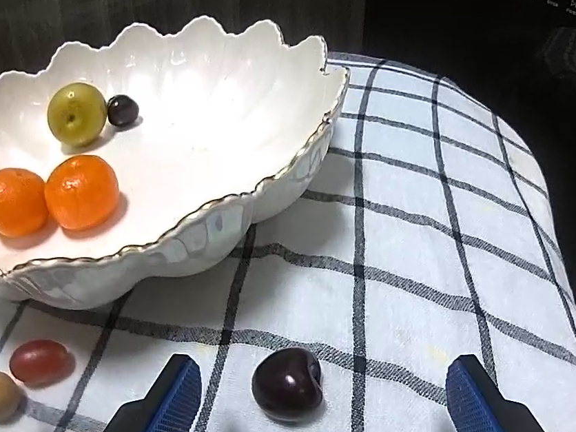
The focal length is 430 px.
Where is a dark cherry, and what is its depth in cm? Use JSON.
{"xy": [288, 393], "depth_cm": 14.3}
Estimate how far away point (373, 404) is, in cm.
15.7
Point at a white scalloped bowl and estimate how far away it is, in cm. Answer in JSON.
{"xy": [231, 138], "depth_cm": 28.8}
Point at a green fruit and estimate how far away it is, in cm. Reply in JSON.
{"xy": [77, 107], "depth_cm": 25.7}
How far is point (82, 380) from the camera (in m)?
0.160
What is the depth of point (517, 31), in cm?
41.9
